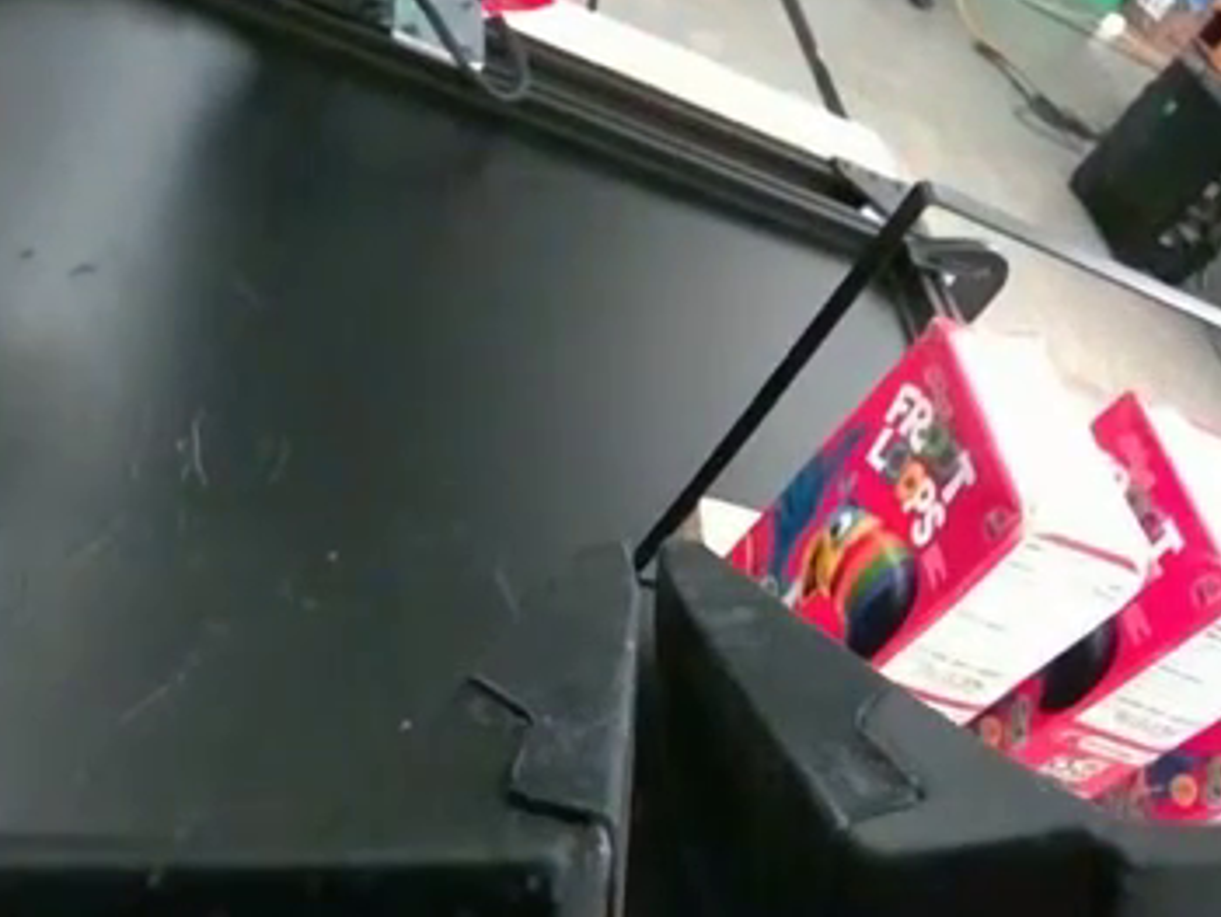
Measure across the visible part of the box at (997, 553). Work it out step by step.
True size ≈ 8.1 cm
Edge pixels: (847, 418), (1083, 630)
Apparent size = √((1083 - 847)² + (630 - 418)²) = 317 px
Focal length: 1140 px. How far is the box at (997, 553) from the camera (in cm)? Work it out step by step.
Distance from the camera = focal length × true size / apparent size = 1140 × 8.1 / 317 = 29.1 cm
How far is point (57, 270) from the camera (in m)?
0.401
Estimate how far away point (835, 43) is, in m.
3.614
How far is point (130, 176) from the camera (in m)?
0.451
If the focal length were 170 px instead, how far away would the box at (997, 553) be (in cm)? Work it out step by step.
Distance from the camera = focal length × true size / apparent size = 170 × 8.1 / 317 = 4.3 cm
